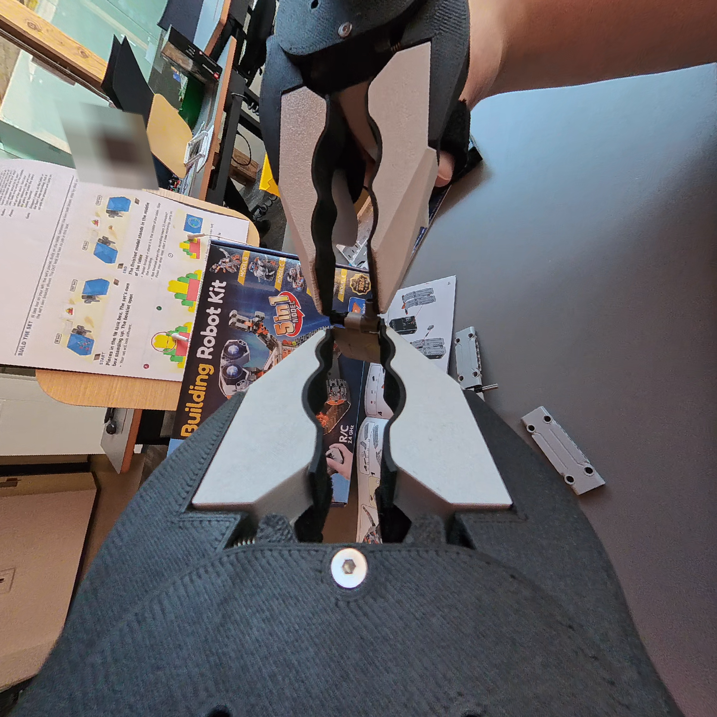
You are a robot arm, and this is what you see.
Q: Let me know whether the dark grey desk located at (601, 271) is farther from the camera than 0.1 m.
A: Yes.
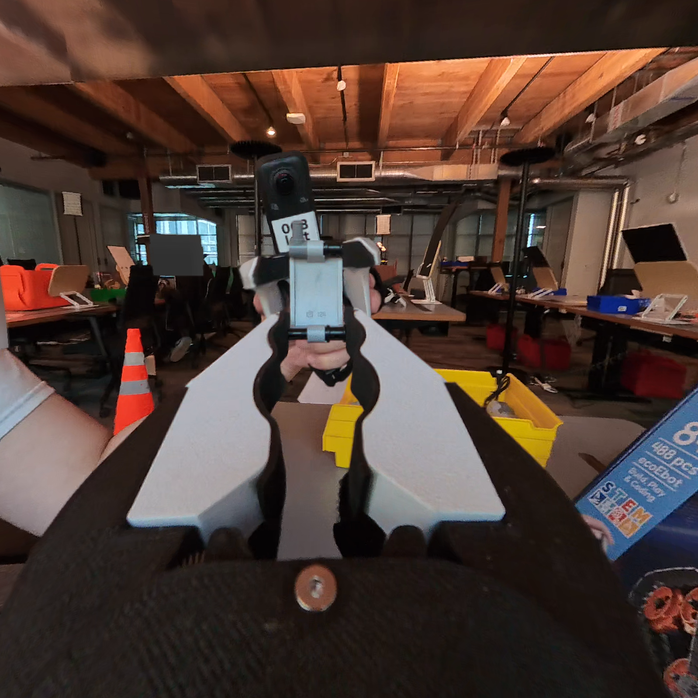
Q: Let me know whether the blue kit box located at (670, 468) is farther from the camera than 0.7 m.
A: No.
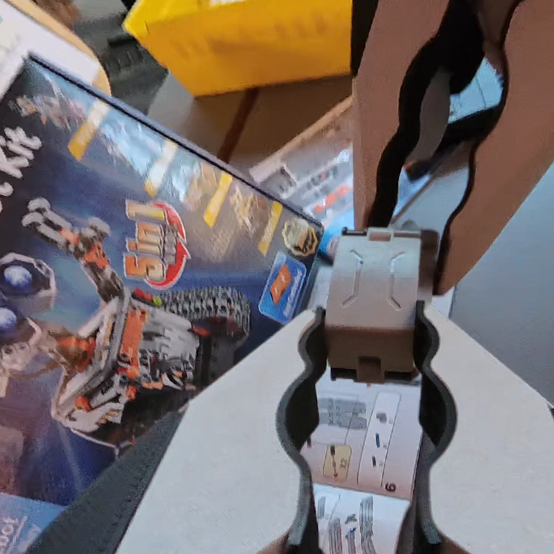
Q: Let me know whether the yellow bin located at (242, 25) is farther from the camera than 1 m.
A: No.
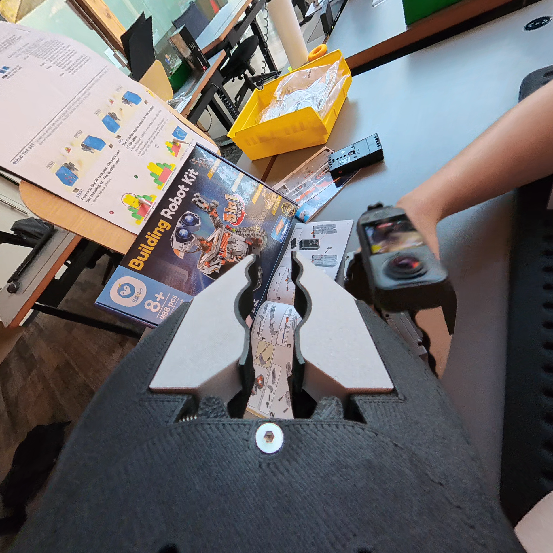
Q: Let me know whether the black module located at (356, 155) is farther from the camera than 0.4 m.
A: Yes.
